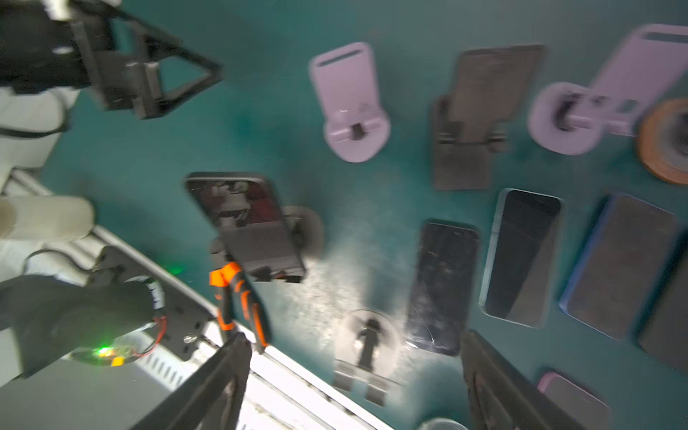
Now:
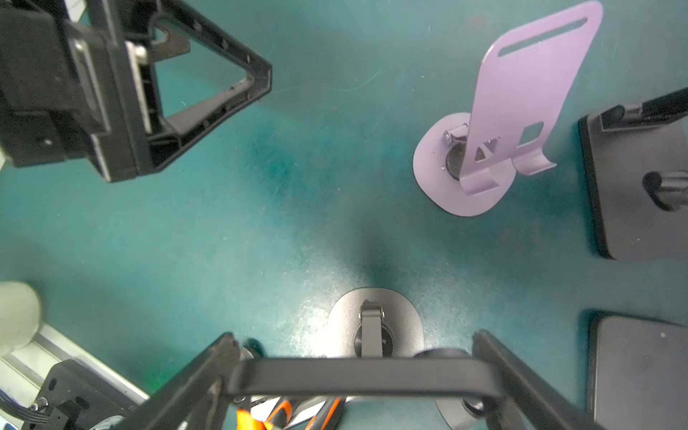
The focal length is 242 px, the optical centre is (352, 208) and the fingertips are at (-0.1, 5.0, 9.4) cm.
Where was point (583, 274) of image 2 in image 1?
[423, 199]
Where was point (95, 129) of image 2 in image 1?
[135, 96]
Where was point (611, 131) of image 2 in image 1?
[440, 109]
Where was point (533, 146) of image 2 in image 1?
[372, 115]
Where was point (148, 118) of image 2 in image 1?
[159, 92]
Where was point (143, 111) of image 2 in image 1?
[157, 89]
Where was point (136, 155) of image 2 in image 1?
[152, 108]
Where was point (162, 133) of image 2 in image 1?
[164, 98]
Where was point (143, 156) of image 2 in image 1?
[155, 108]
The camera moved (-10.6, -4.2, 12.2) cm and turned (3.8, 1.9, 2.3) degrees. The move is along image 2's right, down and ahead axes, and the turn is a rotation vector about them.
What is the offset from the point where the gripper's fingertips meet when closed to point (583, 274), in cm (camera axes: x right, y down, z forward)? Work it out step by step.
In image 1: (423, 199)
Lens distortion: small
Without the rotation = (423, 199) rotated by (-3.8, -1.9, -2.3) degrees = (414, 212)
Disparity in x = 414 - 583 = -169 px
Pixels from centre = 414 - 352 = 62 px
Depth = (focal length * move right - pixels from centre * move ahead) / disparity = (242 * (-10.6) - 62 * 12.2) / (-169) = (-2565.2 - 756.4) / (-169) = -3321.6 / (-169) = 19.7 cm
Right of the camera: about 18.8 cm
Down from the camera: about 5.1 cm
Offset = (right, down, depth) - fingertips = (18.8, 5.1, 19.7) - (-0.1, 5.0, 9.4) = (18.9, 0.1, 10.3) cm
Between the fingers? no
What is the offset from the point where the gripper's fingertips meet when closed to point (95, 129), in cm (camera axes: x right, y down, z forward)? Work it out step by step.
In image 1: (135, 96)
Lens distortion: small, but non-square pixels can throw off triangulation
Depth by eye: about 8.7 cm
Right of the camera: about -9.3 cm
Down from the camera: about -2.7 cm
Offset = (right, down, depth) - fingertips = (-9.3, -2.7, 8.7) - (-0.1, 5.0, 9.4) = (-9.2, -7.7, -0.7) cm
Between the fingers? no
